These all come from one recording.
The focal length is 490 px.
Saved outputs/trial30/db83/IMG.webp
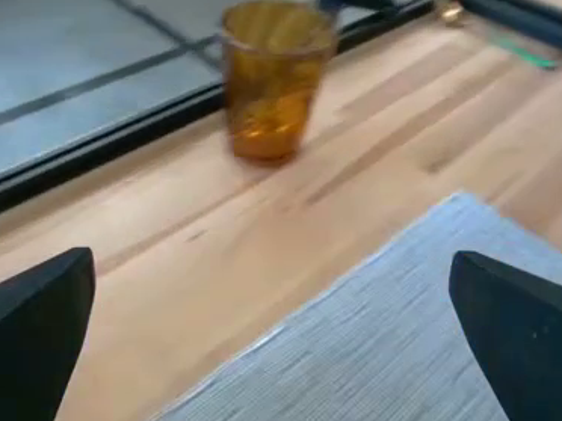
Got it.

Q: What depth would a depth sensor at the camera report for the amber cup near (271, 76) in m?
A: 0.379 metres
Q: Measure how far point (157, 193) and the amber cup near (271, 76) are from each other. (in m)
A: 0.133 metres
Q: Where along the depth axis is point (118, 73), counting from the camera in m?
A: 2.055 metres
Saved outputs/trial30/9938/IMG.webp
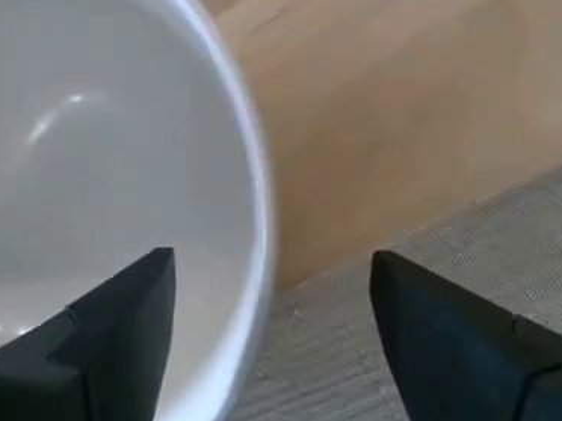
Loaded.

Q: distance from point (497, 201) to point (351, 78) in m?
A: 0.066 metres
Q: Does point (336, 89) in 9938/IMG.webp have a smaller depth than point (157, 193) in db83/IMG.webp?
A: yes
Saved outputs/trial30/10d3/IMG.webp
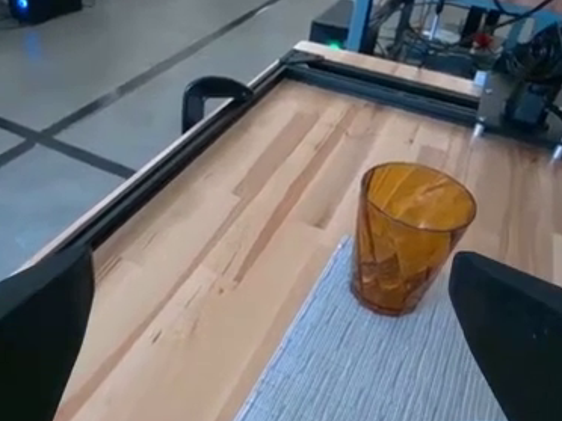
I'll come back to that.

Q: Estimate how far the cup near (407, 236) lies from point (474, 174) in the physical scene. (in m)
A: 0.323 metres
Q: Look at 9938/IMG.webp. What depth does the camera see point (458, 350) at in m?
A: 0.076 metres
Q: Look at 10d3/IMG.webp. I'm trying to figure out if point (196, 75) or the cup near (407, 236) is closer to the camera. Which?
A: the cup near (407, 236)
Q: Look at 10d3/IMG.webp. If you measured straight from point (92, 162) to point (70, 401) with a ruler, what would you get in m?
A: 1.887 metres
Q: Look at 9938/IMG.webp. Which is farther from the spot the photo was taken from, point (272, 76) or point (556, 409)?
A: point (272, 76)
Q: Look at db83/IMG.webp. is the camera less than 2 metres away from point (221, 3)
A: no
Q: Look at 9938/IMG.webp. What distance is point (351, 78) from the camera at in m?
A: 0.178 metres
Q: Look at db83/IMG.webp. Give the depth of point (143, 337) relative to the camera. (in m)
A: 0.315 metres
